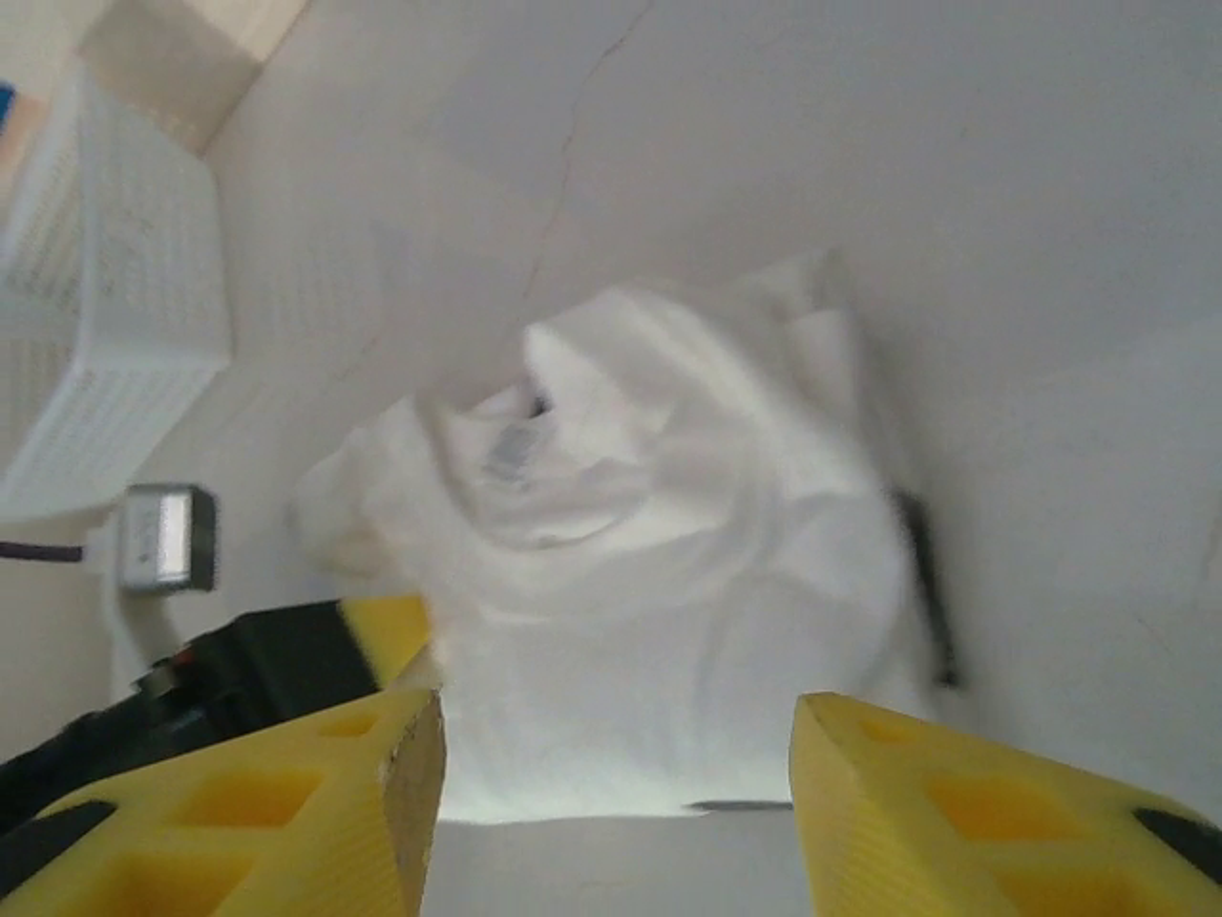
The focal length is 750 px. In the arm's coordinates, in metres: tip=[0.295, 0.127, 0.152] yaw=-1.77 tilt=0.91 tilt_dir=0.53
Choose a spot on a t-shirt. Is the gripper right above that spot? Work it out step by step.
T-shirt: at (650, 574)
Going straight down, the gripper lands at: (961, 649)
Gap right in the image ~ -0.077 m
Gap up in the image ~ 0.020 m
Image right, in the arm's axes = (cos(yaw), sin(yaw)) = (cos(-1.77), sin(-1.77)) = (-0.198, -0.980)
Image up, in the arm's axes = (-sin(yaw), cos(yaw)) = (0.980, -0.198)
Move = gap right * image right + gap up * image up = -0.077 * (-0.198, -0.980) + 0.020 * (0.980, -0.198) = (0.035, 0.071) m
Target = tip + move = (0.295, 0.127) + (0.035, 0.071) = (0.330, 0.198) m
Length of the move = sqrt(0.035**2 + 0.071**2) = 0.079 m
Lined up (within 0.02 m)? 0.079 >= 0.02, so no
